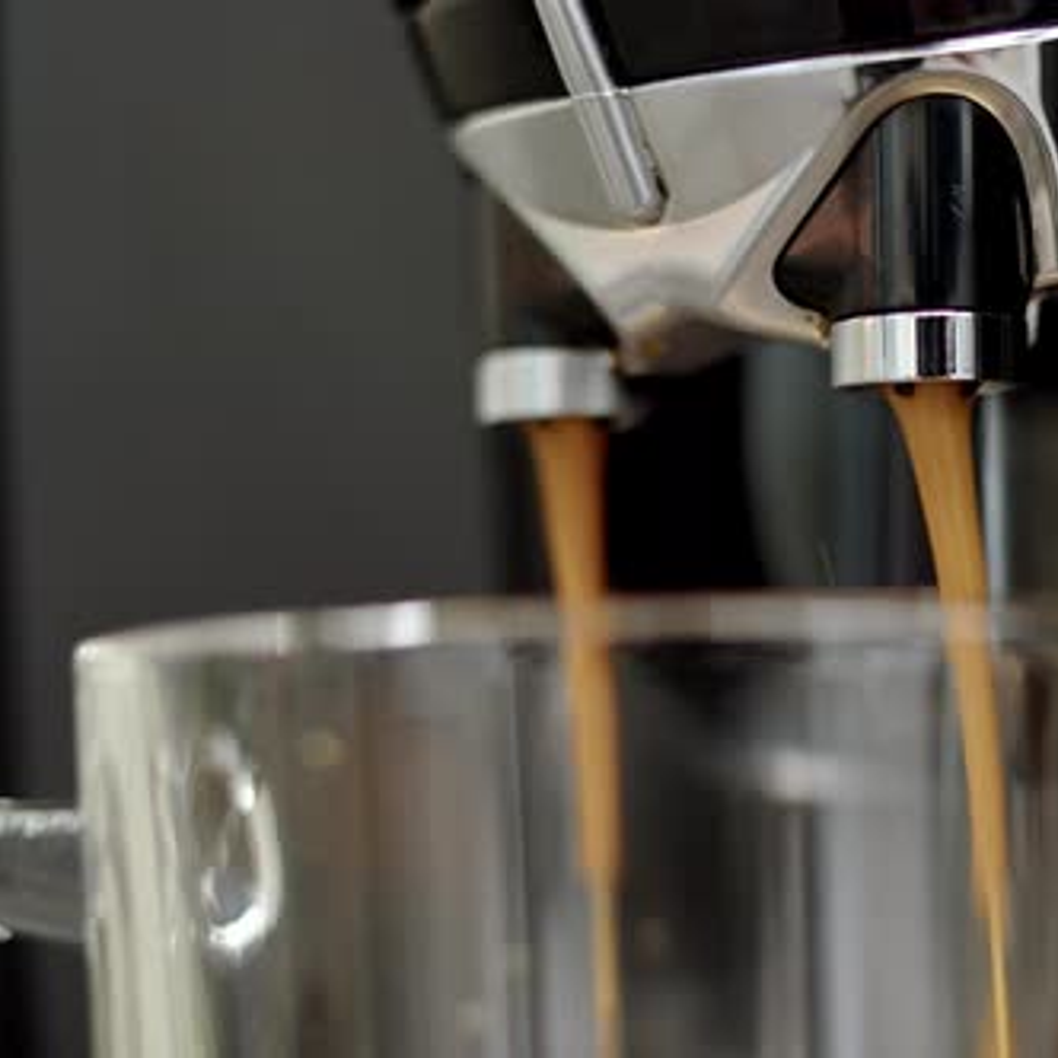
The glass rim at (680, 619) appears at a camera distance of 0.218m.
